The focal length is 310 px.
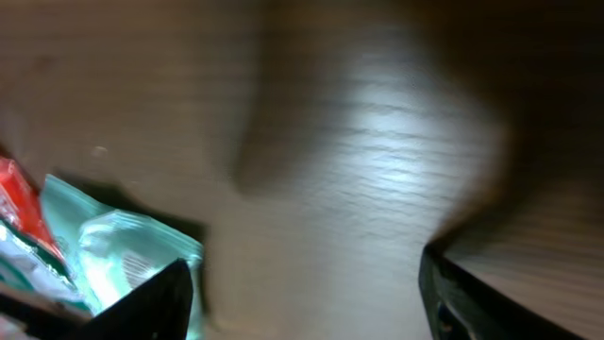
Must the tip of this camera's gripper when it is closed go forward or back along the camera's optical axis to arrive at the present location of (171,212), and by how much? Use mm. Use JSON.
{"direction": "forward", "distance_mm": 37}

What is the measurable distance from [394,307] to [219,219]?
0.250ft

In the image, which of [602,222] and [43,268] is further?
[43,268]

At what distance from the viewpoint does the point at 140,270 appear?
13.3cm

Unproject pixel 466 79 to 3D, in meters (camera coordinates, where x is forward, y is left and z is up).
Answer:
(0.060, -0.033, 0.018)

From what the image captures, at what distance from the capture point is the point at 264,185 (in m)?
0.100

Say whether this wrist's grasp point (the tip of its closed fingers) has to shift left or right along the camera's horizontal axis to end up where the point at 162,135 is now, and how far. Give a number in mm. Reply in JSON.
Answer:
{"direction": "left", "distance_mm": 46}

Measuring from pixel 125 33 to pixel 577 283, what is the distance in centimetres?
13.8

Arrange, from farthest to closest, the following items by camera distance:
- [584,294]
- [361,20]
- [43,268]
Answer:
[43,268], [584,294], [361,20]

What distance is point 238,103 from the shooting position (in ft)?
0.274

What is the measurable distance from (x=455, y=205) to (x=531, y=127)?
26mm

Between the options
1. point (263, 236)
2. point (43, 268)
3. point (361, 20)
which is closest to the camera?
point (361, 20)

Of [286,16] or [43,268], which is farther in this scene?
[43,268]

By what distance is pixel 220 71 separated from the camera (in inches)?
3.11

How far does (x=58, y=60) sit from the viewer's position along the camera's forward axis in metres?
0.098

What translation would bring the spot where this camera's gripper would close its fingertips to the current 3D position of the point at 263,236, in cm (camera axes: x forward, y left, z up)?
(2.4, 1.3, 0.9)

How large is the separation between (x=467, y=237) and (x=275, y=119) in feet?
0.204

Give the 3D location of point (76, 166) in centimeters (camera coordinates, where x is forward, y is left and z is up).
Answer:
(13.7, 10.1, 0.1)

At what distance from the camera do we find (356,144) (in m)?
0.078

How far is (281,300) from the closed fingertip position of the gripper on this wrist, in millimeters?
60

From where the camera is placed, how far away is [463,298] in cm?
6.7

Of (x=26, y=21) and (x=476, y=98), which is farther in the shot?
(x=26, y=21)

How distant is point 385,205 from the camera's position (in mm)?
87

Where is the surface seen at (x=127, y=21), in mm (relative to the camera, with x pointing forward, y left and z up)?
(80, 45, 39)

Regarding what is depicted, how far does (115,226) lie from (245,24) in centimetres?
11.1

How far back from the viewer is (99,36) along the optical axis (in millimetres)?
86

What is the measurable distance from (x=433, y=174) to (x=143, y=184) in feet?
0.361
